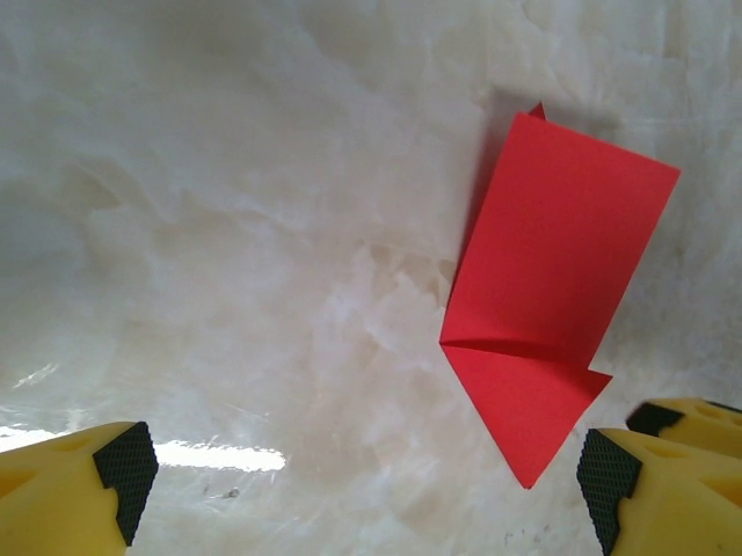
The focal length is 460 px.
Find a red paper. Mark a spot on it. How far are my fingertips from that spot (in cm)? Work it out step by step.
Where the fingertips would meet: at (367, 448), depth ≈ 9.4 cm
Red paper: at (573, 205), depth ≈ 20.1 cm
Ahead = object depth - fingertip depth = 20.1 - 9.4 = 10.7 cm
Right of the fingertips ≈ 9.2 cm
Down from the fingertips ≈ -6.8 cm
Distance = sqrt(ahead^2 + right^2 + down^2) = sqrt(10.7^2 + 9.2^2 + (-6.8)^2) = 15.7 cm
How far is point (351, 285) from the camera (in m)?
0.170
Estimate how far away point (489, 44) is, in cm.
18.1
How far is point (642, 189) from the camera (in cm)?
20.7
